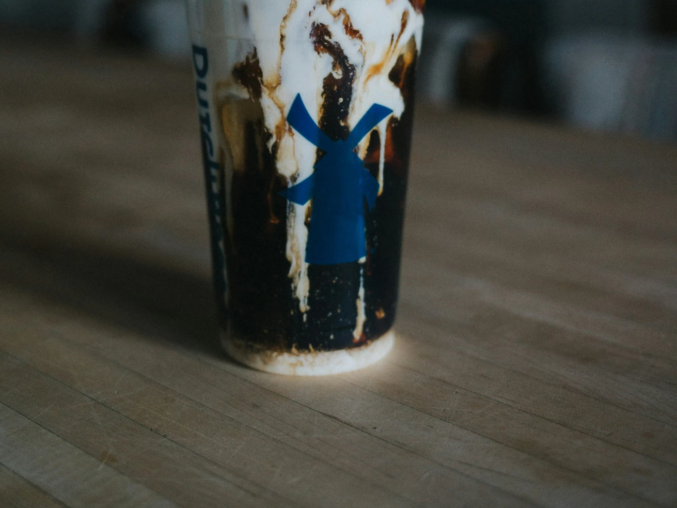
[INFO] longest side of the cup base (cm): 5.8
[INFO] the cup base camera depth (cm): 57.5
